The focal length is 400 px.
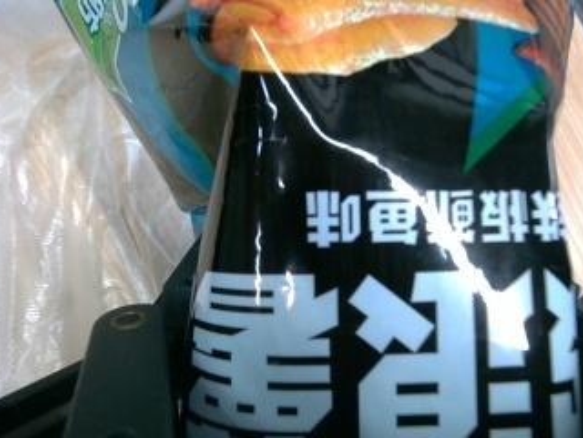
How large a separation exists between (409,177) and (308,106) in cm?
2.0

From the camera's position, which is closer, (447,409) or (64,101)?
(447,409)

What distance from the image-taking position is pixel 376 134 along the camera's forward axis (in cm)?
6.3

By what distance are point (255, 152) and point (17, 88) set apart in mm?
196

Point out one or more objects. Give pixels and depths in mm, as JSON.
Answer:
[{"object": "cloudy plastic bag", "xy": [33, 219], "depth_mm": 198}]

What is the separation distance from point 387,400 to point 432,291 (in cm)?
1.8

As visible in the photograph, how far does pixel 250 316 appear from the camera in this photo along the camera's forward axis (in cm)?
6.3

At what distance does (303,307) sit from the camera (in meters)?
0.062

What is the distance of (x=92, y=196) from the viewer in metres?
0.204

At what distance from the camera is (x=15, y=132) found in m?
0.200

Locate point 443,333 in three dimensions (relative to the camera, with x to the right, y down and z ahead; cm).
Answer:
(2.4, 1.8, 6.1)

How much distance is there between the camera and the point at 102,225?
0.668 feet

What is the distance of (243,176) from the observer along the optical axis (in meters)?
0.065

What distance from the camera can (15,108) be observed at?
0.201 m

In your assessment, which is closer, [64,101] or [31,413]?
[31,413]

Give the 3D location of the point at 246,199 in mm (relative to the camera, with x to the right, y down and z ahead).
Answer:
(-7, -3, 64)

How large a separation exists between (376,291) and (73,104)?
0.204m
